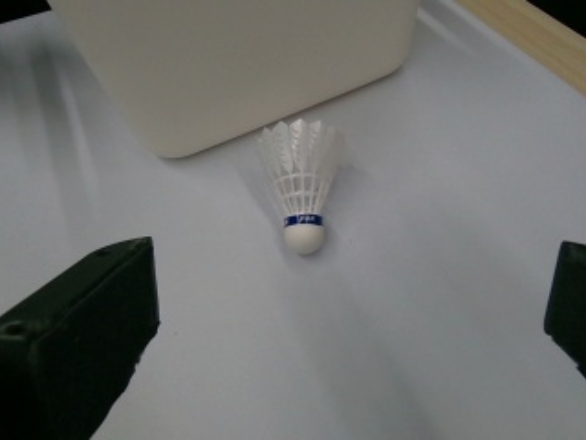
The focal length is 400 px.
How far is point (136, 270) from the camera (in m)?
0.07
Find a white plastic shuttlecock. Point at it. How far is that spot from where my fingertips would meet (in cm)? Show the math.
Where the fingertips would meet: at (342, 243), depth ≈ 11.2 cm
White plastic shuttlecock: at (299, 145), depth ≈ 25.0 cm
Ahead = object depth − fingertip depth = 25.0 − 11.2 = 13.8 cm
Right of the fingertips ≈ -1.6 cm
Down from the fingertips ≈ -5.3 cm
Total distance = √(ahead² + right² + down²) = √(13.8² + (-1.6)² + (-5.3)²) = 14.9 cm
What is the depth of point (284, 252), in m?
0.27
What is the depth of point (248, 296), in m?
0.25
